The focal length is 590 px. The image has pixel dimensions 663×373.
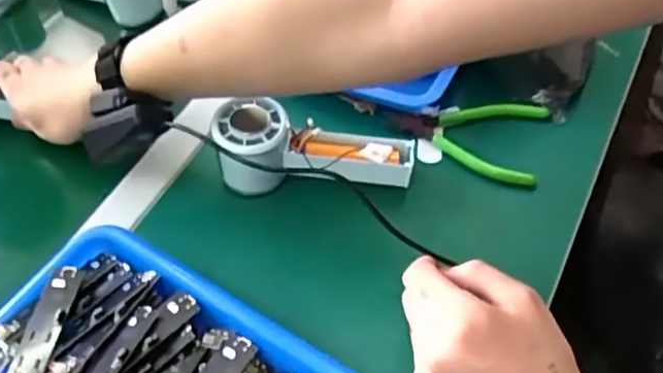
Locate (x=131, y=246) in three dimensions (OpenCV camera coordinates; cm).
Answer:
(-14.5, 4.4, 41.4)

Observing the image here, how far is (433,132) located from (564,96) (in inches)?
4.18

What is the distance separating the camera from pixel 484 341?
0.311 m

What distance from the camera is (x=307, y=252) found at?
44.5 centimetres

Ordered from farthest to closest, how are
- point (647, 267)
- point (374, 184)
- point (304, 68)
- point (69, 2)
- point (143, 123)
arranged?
point (69, 2)
point (647, 267)
point (374, 184)
point (143, 123)
point (304, 68)

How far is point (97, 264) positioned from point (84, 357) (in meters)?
0.080

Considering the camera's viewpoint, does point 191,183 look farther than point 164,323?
Yes

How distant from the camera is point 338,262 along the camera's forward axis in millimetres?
441

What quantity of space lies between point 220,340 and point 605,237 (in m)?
0.382

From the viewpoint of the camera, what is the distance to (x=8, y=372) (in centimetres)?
35.3

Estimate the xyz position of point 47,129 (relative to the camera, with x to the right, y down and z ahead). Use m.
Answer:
(-0.235, -0.048, 0.474)

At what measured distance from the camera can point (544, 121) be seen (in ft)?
1.651

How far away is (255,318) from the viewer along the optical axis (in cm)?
37.2

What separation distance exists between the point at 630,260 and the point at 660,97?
0.342 m

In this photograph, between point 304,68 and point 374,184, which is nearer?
point 304,68

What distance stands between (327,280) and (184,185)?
14.4 centimetres

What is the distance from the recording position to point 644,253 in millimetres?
537

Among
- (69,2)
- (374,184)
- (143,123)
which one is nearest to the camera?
(143,123)

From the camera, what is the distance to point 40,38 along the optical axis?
709 mm

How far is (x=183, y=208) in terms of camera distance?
460 mm

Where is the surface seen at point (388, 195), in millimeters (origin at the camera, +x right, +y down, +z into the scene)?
(43, 7, 467)

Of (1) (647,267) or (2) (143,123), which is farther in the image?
(1) (647,267)

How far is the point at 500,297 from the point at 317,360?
0.113 metres
